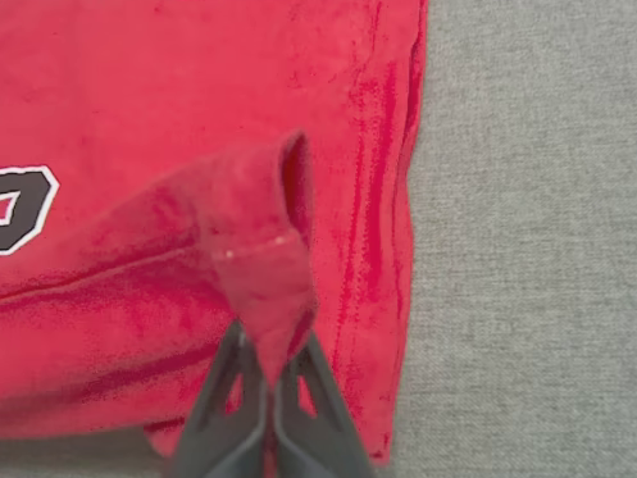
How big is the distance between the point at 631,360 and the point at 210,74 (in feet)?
0.619

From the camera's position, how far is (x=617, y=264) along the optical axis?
182 millimetres

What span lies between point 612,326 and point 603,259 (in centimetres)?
2.0

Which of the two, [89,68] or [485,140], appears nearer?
[485,140]

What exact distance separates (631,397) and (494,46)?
13.5 cm

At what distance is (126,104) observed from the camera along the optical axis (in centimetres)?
26.6

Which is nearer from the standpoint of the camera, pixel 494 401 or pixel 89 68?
pixel 494 401

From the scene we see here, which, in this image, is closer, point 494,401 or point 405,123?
point 494,401

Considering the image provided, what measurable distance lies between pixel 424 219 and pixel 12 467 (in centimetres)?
15.4

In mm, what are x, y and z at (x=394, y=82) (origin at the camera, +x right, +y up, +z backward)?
(26, 55, -231)

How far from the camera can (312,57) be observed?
257 mm

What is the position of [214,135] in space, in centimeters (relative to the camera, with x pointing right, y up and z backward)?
(-4.0, 4.0, -24.3)

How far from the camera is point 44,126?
0.276 m

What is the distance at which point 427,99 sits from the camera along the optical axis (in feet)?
0.764

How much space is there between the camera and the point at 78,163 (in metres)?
0.254

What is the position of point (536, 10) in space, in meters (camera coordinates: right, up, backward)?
(0.080, 0.084, -0.248)

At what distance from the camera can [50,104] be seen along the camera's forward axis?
0.930 ft

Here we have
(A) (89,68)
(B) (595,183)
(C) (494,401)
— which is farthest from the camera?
(A) (89,68)

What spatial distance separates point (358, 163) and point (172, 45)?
123mm

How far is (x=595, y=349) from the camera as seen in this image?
171mm

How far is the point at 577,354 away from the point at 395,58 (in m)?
0.124

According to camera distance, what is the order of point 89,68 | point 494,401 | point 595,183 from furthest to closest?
point 89,68
point 595,183
point 494,401

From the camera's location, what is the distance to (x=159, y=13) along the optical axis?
306 millimetres
